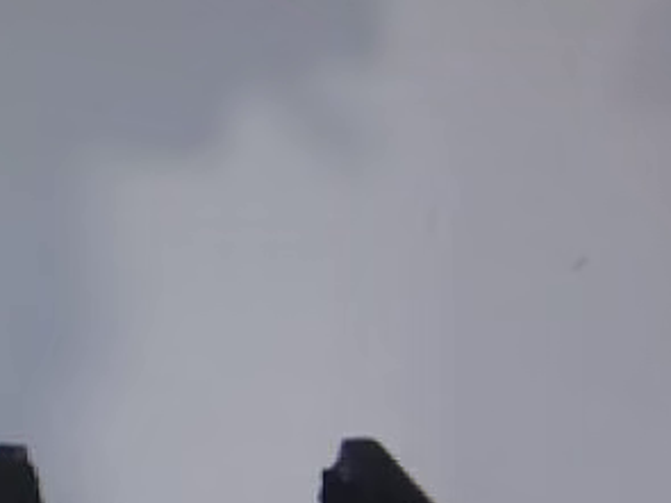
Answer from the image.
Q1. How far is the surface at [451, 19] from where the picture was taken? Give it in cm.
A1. Depth: 27.6 centimeters.

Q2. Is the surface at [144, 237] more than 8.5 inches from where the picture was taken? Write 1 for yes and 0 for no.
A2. 1

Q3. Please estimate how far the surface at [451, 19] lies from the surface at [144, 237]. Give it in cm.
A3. I get 9.1 centimeters.

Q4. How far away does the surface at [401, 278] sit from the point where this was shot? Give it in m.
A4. Depth: 0.281 meters.

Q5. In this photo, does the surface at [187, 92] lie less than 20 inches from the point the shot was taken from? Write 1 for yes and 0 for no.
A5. 1

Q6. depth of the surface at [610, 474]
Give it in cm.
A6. The depth is 29.2 centimeters.

